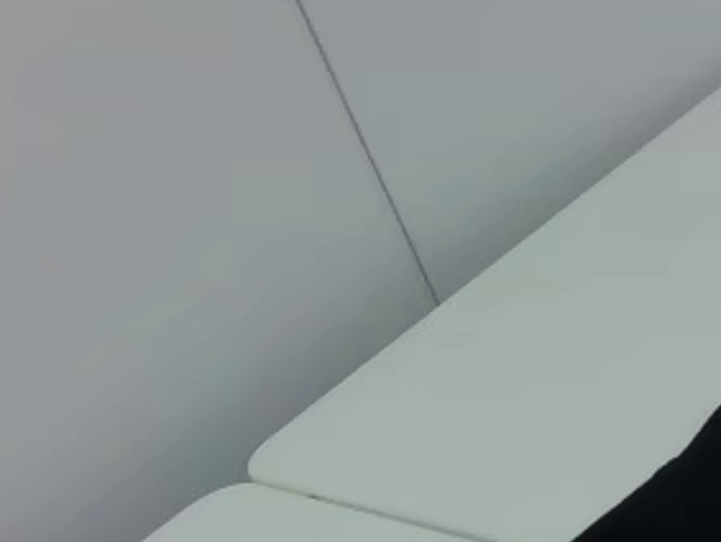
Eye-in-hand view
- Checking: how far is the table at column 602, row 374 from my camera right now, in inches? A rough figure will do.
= 28
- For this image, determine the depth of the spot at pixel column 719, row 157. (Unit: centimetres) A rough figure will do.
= 89
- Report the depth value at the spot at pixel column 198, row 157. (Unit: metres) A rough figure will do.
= 0.84
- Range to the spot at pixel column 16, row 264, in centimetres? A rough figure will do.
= 80
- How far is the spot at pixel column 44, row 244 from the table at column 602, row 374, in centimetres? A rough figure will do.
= 30
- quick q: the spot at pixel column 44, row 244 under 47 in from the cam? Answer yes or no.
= Yes
